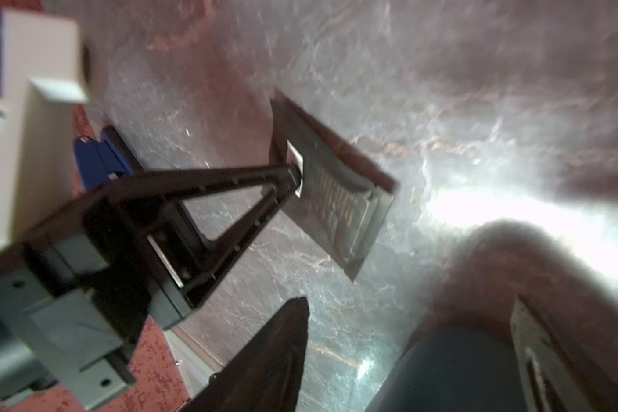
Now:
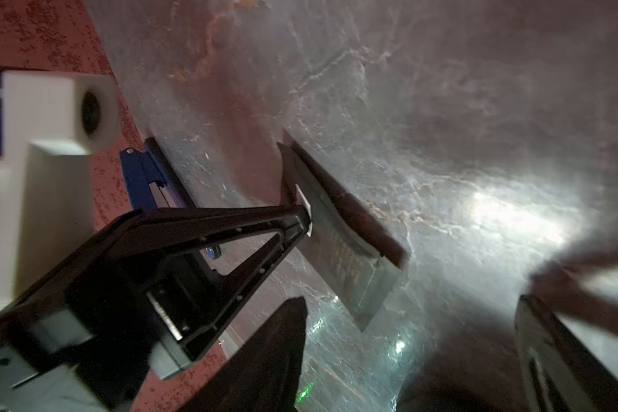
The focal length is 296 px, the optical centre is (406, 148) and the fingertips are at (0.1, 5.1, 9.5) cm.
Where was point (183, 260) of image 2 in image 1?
[178, 214]
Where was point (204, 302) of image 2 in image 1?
[200, 256]
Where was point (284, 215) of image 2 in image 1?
[278, 169]
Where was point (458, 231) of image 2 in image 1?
[474, 148]
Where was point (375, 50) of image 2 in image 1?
out of view
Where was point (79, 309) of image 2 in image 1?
[94, 234]
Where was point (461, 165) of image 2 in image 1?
[480, 82]
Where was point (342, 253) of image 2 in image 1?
[336, 196]
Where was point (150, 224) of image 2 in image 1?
[144, 177]
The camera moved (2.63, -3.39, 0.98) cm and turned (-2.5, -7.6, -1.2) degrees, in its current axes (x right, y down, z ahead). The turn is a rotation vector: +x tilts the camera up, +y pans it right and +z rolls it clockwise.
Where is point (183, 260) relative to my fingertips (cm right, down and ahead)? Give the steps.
Match in image 1: (178, 214)
Lens distortion: small
With the camera's turn undone = (178, 214) rotated by (2.5, 7.6, 1.2) degrees = (235, 192)
Shift in y = 192 - 260 = -68 px
Pixels from centre = 192 - 148 = 44 px
Depth = (focal length · move down - pixels from centre · move ahead) / shift = (296 · (-3.39) - 44 · 0.98) / (-68) = (-1003.44 - 43.12) / (-68) = -1046.56 / (-68) = 15.4 cm
Right of the camera ≈ -11.7 cm
Down from the camera ≈ 5.4 cm
From the fingertips = (right, down, depth) - fingertips = (-11.7, 5.4, 15.4) - (0.1, 5.1, 9.5) = (-11.8, 0.3, 5.9) cm
Would the fingertips close on that exact spot? no
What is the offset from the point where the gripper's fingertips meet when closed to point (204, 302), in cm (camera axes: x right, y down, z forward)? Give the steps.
Match in image 1: (200, 256)
Lens distortion: small
With the camera's turn undone = (200, 256) rotated by (2.5, 7.6, 1.2) degrees = (254, 230)
Shift in y = 230 - 302 = -72 px
Pixels from centre = 230 - 148 = 82 px
Depth = (focal length · move down - pixels from centre · move ahead) / shift = (296 · (-3.39) - 82 · 0.98) / (-72) = (-1003.44 - 80.36) / (-72) = -1083.8 / (-72) = 15.1 cm
Right of the camera ≈ -10.3 cm
Down from the camera ≈ 7.3 cm
From the fingertips = (right, down, depth) - fingertips = (-10.3, 7.3, 15.1) - (0.1, 5.1, 9.5) = (-10.4, 2.2, 5.6) cm
Would the fingertips close on that exact spot? no
